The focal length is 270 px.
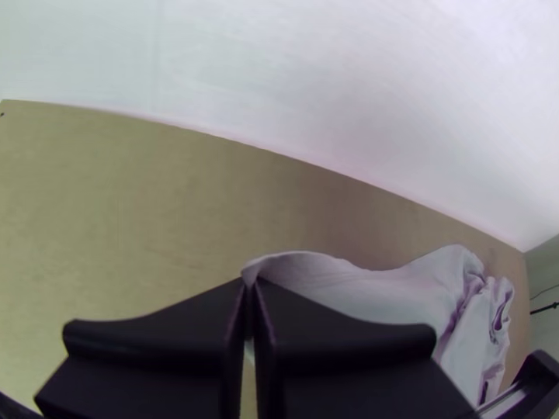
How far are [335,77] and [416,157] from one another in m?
0.16

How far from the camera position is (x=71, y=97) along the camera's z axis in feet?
0.74

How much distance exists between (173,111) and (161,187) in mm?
92

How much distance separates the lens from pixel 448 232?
0.39m

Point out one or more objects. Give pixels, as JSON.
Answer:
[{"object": "t-shirt", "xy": [391, 290]}]

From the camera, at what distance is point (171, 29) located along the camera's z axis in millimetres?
182

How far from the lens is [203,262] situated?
8.82 inches

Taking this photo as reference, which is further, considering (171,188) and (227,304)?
(171,188)

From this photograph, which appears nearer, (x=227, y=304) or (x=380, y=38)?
(x=227, y=304)

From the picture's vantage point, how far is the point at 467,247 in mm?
399

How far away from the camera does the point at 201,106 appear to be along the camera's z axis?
262 millimetres

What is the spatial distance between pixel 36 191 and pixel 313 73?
0.29 metres

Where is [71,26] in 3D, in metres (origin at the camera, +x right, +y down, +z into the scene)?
(-0.191, -0.180, 0.151)

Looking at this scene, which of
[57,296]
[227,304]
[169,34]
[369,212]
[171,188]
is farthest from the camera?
[369,212]

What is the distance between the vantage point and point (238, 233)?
0.25 meters

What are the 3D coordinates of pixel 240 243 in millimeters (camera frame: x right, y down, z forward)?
(-36, 31, 245)

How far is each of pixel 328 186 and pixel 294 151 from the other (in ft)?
0.19

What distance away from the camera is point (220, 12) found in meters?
0.17
